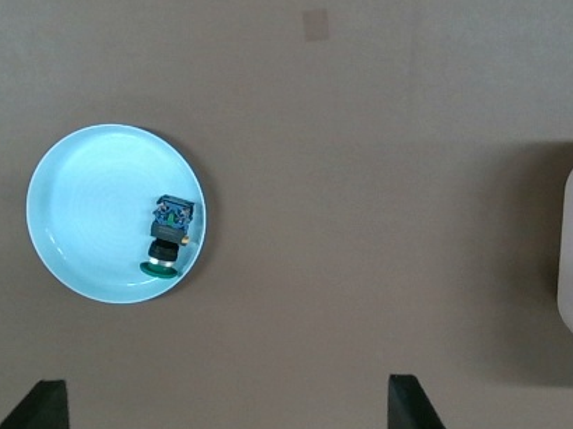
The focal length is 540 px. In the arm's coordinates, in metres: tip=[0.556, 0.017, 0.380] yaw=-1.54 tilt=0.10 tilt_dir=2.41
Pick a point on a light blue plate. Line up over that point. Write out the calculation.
Light blue plate: pixel (98, 183)
Where the gripper would land: (282, 182)
Error right in the picture ≈ -0.188 m
Error up in the picture ≈ 0.001 m
Picture right, in the arm's axes = (cos(yaw), sin(yaw)) = (cos(-1.54), sin(-1.54)) = (0.031, -1.000)
Picture up, in the arm's axes = (-sin(yaw), cos(yaw)) = (1.000, 0.031)
Move = error right · picture right + error up · picture up = -0.188 · (0.031, -1.000) + 0.001 · (1.000, 0.031) = (-0.005, 0.188) m
Goal = tip + move = (0.556, 0.017) + (-0.005, 0.188) = (0.551, 0.205) m
Length of the move = √((-0.005)² + 0.188²) = 0.188 m
Lined up to begin with (within 0.02 m)? 0.188 ≥ 0.02, so no
